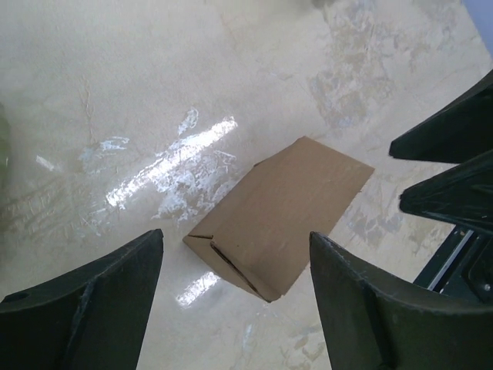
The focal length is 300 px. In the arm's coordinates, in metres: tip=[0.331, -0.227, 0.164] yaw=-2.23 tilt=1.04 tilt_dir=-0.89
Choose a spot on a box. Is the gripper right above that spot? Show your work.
Box: pixel (252, 239)
Going straight down, the gripper lands at: (205, 236)
Error right in the picture ~ 0.024 m
Error up in the picture ~ -0.002 m
Picture right, in the arm's axes = (cos(yaw), sin(yaw)) = (cos(-2.23), sin(-2.23)) = (-0.612, -0.790)
Picture up, in the arm's axes = (-sin(yaw), cos(yaw)) = (0.790, -0.612)
Move = error right * picture right + error up * picture up = 0.024 * (-0.612, -0.790) + (-0.002) * (0.790, -0.612) = (-0.016, -0.018) m
Target = tip + move = (0.331, -0.227) + (-0.016, -0.018) = (0.315, -0.245) m
Length of the move = sqrt((-0.016)**2 + (-0.018)**2) = 0.024 m
Lined up (within 0.02 m)? 0.024 >= 0.02, so no
